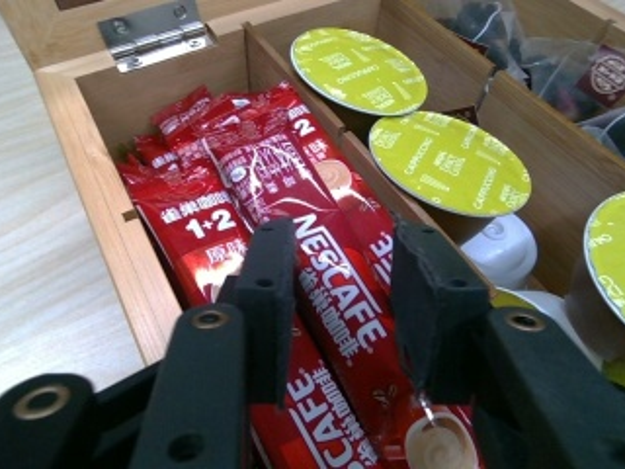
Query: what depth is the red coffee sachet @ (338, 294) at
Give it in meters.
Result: Roughly 0.101 m.
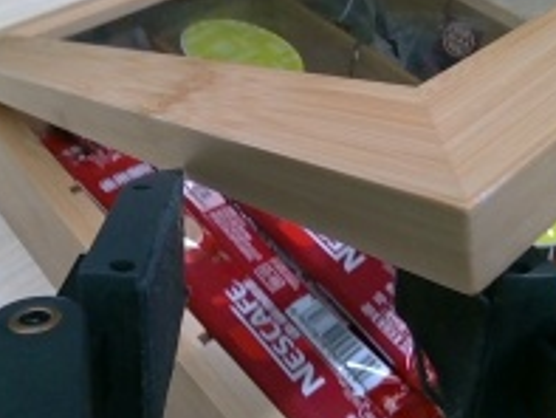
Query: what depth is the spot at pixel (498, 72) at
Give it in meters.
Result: Roughly 0.097 m.
